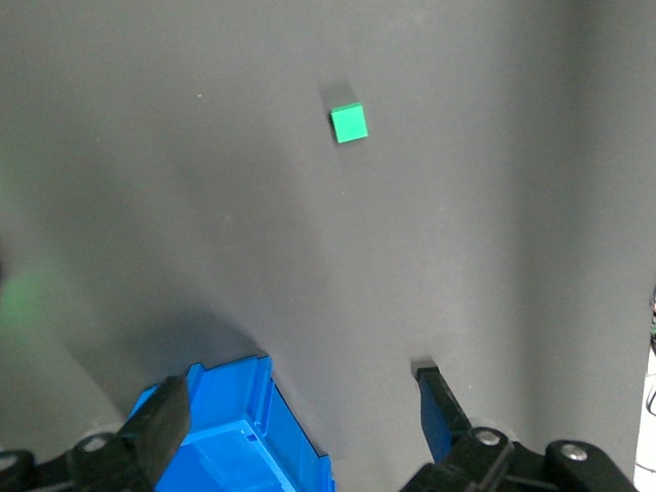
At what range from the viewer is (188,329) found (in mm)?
631

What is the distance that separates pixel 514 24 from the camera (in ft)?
1.44

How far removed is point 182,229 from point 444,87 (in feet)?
1.27

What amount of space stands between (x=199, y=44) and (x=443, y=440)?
1.568ft

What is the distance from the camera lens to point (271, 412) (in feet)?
2.01

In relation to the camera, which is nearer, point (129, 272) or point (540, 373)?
point (129, 272)

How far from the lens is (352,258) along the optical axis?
57.6cm

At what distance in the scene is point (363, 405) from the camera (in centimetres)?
71.1

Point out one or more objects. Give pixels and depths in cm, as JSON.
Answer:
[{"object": "green cube", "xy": [349, 124], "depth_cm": 47.9}]

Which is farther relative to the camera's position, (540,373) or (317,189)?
(540,373)

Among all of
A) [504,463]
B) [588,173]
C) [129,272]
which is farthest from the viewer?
[129,272]

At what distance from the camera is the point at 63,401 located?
704mm

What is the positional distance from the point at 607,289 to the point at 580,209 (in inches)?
5.99

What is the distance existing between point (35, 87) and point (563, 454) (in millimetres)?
604

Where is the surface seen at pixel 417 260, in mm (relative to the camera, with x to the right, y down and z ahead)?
(126, 15, 578)

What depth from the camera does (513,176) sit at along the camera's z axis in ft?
1.71

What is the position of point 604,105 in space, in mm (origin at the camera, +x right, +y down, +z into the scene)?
(332, -177, 478)

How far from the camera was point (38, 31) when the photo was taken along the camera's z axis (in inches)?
17.40
